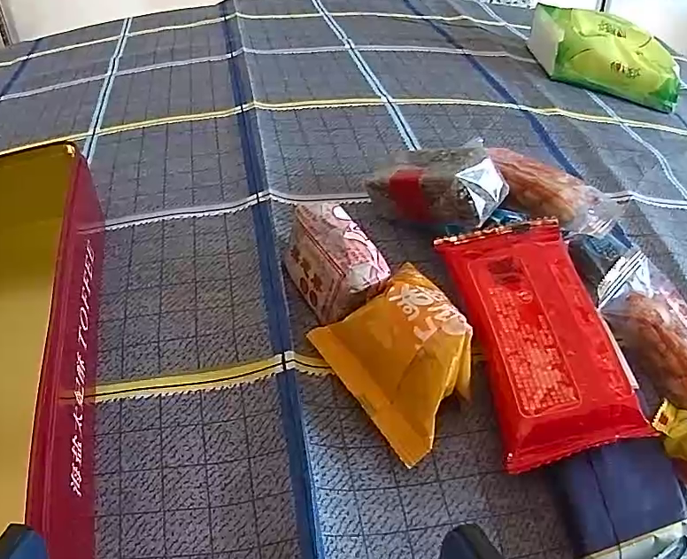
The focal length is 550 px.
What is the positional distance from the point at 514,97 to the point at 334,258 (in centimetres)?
28.3

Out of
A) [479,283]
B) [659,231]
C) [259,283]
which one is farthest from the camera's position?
[659,231]

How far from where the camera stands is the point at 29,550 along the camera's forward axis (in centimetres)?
8.2

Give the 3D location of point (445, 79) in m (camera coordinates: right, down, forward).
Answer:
(0.088, -0.165, 0.424)

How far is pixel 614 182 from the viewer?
1.119 ft

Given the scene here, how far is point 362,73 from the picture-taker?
1.377 feet

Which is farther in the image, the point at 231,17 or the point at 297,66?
the point at 231,17

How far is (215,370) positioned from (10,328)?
106 millimetres

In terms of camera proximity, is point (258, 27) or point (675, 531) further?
point (258, 27)

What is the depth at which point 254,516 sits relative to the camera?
6.66 inches

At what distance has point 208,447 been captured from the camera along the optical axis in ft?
0.618

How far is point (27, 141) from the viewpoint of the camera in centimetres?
34.2

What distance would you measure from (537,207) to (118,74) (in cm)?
35.0

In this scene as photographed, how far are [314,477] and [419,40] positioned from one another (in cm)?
43.9

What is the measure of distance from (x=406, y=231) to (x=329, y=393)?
0.108 meters

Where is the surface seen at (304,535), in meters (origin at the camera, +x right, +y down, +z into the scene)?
(-0.011, 0.082, 0.162)

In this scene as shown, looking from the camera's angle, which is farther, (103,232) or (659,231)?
(659,231)

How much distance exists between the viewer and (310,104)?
1.220ft

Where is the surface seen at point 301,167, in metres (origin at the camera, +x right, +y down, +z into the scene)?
(-0.023, -0.065, 0.313)

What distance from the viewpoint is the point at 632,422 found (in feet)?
0.591

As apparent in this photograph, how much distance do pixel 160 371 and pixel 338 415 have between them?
0.075m

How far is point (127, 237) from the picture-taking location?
26.6cm

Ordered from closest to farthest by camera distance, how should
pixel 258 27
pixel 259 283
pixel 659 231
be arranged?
pixel 259 283
pixel 659 231
pixel 258 27
